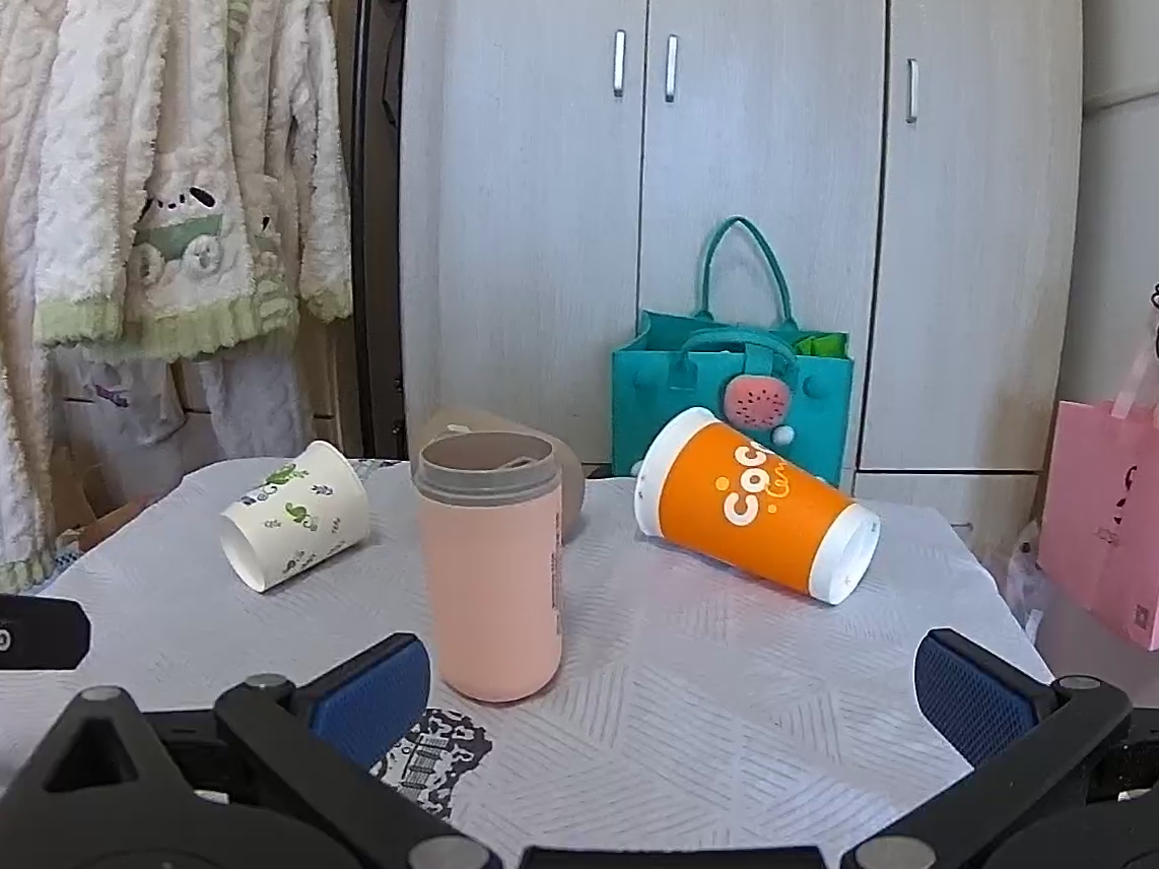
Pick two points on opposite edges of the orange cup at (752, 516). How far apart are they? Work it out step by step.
Physical size: about 7.4 cm
Endpoints: (723, 565), (786, 460)
Apparent size = sqrt((786 - 723)^2 + (565 - 460)^2) = 122 px
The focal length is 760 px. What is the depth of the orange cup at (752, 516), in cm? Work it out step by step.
Depth = focal length * physical size / apparent size = 760 * 7.4 / 122 = 46.1 cm
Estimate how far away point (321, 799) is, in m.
0.06
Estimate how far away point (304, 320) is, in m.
1.12
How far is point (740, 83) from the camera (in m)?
0.98
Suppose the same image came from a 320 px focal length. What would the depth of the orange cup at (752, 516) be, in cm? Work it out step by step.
Depth = focal length * physical size / apparent size = 320 * 7.4 / 122 = 19.4 cm
